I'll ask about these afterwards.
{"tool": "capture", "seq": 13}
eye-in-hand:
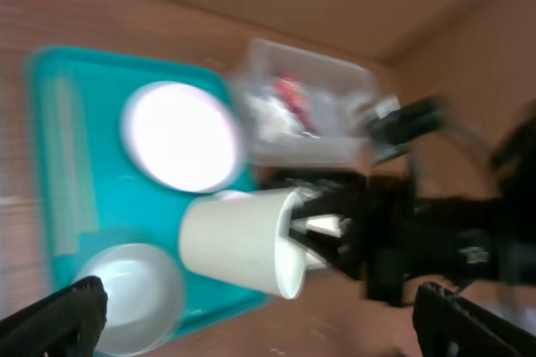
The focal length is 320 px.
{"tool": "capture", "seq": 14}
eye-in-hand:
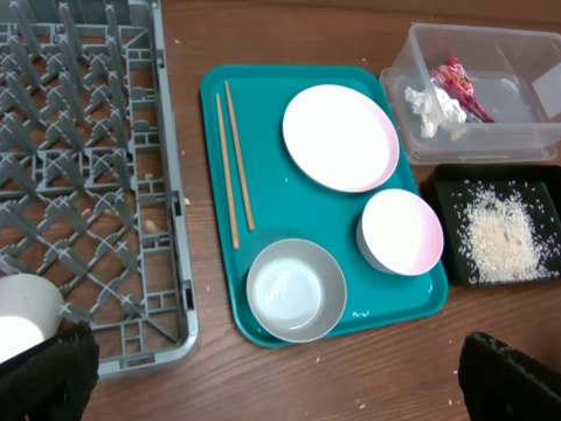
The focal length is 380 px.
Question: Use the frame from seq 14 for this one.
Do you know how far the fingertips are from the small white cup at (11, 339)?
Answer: 308 millimetres

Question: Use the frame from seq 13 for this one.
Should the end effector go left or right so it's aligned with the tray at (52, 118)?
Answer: left

